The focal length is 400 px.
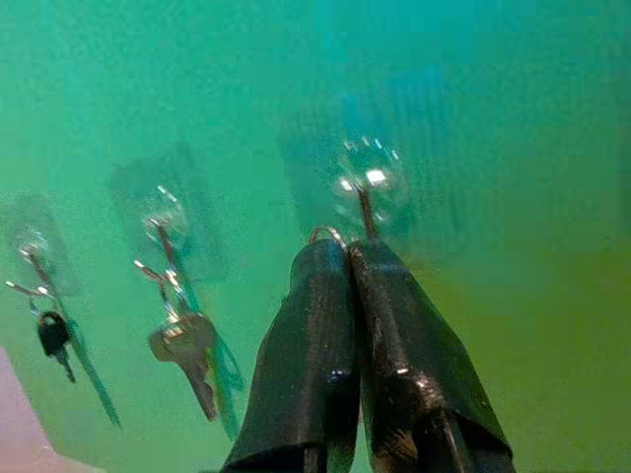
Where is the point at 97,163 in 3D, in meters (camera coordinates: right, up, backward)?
(-0.094, 0.030, -0.171)

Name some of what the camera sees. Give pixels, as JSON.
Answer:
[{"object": "key ring", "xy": [325, 234]}]

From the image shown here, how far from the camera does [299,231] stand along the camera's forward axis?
137 mm

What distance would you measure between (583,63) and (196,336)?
159 mm

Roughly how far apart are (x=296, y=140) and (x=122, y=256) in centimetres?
10.6

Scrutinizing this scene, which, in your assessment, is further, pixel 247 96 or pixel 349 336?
pixel 247 96

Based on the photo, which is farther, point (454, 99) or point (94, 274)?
point (94, 274)

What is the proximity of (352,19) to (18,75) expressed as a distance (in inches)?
6.19

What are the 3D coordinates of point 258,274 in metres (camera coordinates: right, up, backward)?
(-0.021, -0.016, -0.150)

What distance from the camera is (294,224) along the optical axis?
0.137 metres

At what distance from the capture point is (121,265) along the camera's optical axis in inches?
7.25

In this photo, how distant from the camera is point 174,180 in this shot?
0.155 metres

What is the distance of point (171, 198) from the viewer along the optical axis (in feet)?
0.520

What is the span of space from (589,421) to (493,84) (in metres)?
0.097

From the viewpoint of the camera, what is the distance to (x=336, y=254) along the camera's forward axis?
0.300 feet

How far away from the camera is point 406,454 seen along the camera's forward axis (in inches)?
2.44

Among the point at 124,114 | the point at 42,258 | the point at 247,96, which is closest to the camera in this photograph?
the point at 247,96

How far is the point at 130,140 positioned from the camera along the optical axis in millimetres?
159
